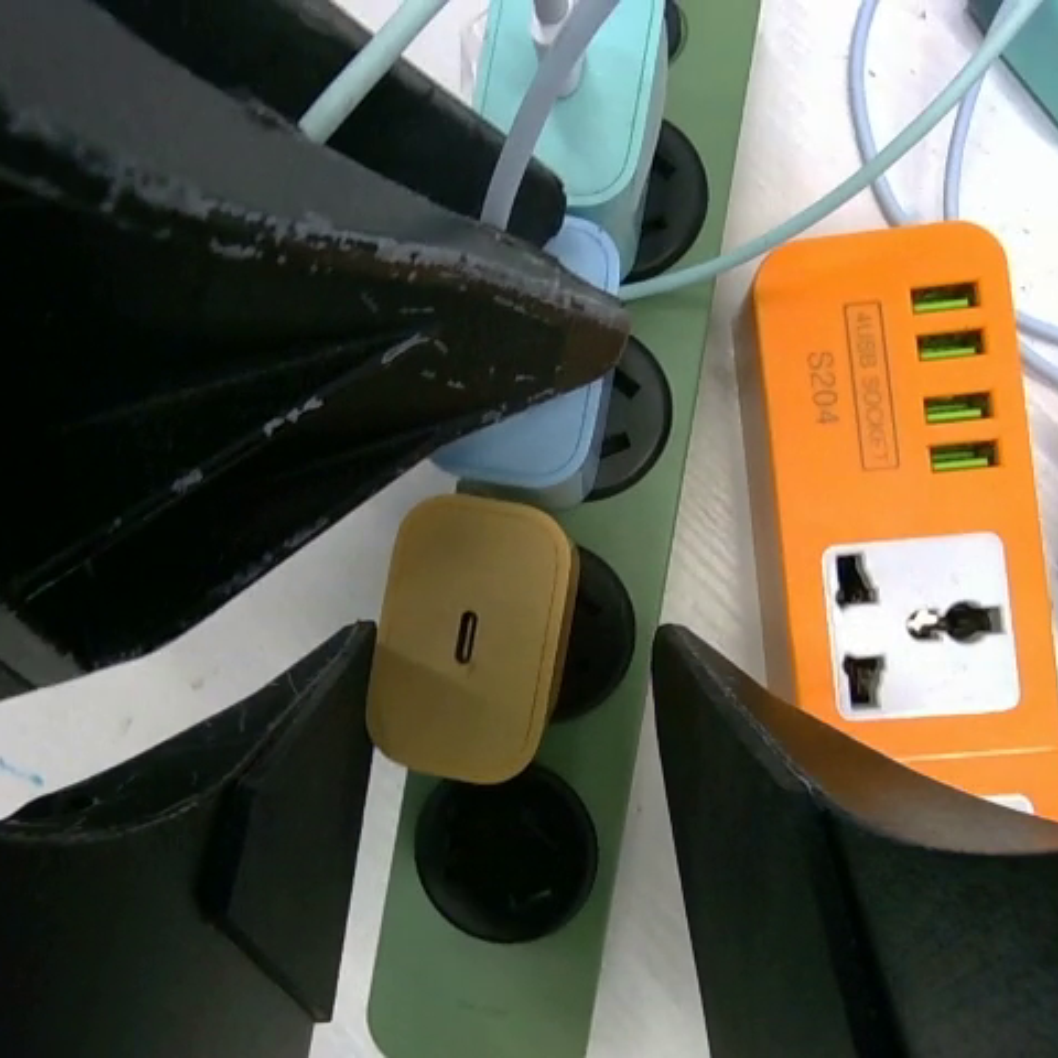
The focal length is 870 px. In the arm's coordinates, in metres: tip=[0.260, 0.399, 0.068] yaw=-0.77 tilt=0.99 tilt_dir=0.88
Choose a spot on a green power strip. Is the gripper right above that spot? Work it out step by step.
Green power strip: at (452, 992)
Going straight down, the gripper lands at: (514, 646)
Error right in the picture ~ -0.017 m
Error up in the picture ~ -0.070 m
Picture right, in the arm's axes = (cos(yaw), sin(yaw)) = (cos(-0.77), sin(-0.77)) = (0.718, -0.696)
Picture up, in the arm's axes = (-sin(yaw), cos(yaw)) = (0.696, 0.718)
Move = error right * picture right + error up * picture up = -0.017 * (0.718, -0.696) + (-0.070) * (0.696, 0.718) = (-0.061, -0.038) m
New position = tip + move = (0.260, 0.399) + (-0.061, -0.038) = (0.199, 0.361) m
Length of the move = sqrt((-0.061)**2 + (-0.038)**2) = 0.072 m
Lined up (within 0.02 m)? 0.072 >= 0.02, so no
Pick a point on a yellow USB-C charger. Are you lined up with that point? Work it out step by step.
Yellow USB-C charger: at (483, 578)
Going straight down, the gripper lands at: (514, 646)
Error right in the picture ~ -0.002 m
Error up in the picture ~ 0.011 m
Picture right, in the arm's axes = (cos(yaw), sin(yaw)) = (cos(-0.77), sin(-0.77)) = (0.718, -0.696)
Picture up, in the arm's axes = (-sin(yaw), cos(yaw)) = (0.696, 0.718)
Move = error right * picture right + error up * picture up = -0.002 * (0.718, -0.696) + 0.011 * (0.696, 0.718) = (0.006, 0.009) m
New position = tip + move = (0.260, 0.399) + (0.006, 0.009) = (0.266, 0.408) m
Length of the move = sqrt(0.006**2 + 0.009**2) = 0.011 m
Lined up (within 0.02 m)? 0.011 < 0.02, so yes
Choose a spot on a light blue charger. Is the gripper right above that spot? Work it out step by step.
Light blue charger: at (536, 457)
Going straight down, the gripper lands at: (514, 646)
Error right in the picture ~ 0.006 m
Error up in the picture ~ 0.028 m
Picture right, in the arm's axes = (cos(yaw), sin(yaw)) = (cos(-0.77), sin(-0.77)) = (0.718, -0.696)
Picture up, in the arm's axes = (-sin(yaw), cos(yaw)) = (0.696, 0.718)
Move = error right * picture right + error up * picture up = 0.006 * (0.718, -0.696) + 0.028 * (0.696, 0.718) = (0.024, 0.016) m
New position = tip + move = (0.260, 0.399) + (0.024, 0.016) = (0.284, 0.415) m
Length of the move = sqrt(0.024**2 + 0.016**2) = 0.029 m
Lined up (within 0.02 m)? 0.029 >= 0.02, so no
